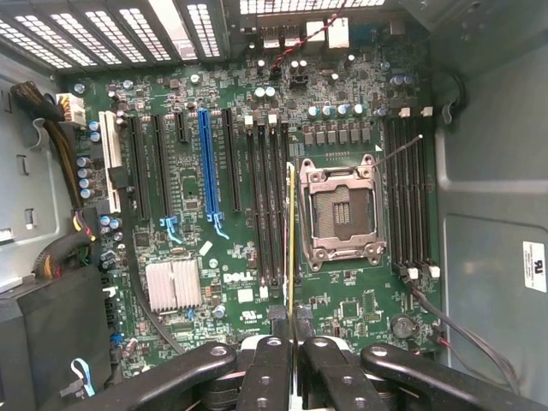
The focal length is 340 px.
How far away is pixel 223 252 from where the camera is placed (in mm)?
311

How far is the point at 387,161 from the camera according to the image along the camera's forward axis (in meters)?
0.311

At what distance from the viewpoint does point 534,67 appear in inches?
7.96

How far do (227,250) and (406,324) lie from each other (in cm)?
18.4

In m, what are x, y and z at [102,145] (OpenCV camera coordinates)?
(-0.149, -0.056, 0.293)

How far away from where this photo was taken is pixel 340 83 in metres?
0.306

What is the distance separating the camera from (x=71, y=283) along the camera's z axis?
24.0cm

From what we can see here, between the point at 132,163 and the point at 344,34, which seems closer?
the point at 344,34

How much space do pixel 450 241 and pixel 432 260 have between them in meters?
0.024

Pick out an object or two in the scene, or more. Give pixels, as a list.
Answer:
- long narrow ram stick [290,232]

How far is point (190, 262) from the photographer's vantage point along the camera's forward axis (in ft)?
1.002

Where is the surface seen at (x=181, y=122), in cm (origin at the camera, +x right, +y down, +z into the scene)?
(-8.1, -7.6, 29.6)

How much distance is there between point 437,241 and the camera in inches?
12.58

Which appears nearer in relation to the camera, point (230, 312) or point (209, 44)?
point (209, 44)

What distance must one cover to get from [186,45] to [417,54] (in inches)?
8.12

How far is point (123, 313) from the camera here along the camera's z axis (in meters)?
0.310

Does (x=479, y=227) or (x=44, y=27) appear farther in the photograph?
(x=479, y=227)
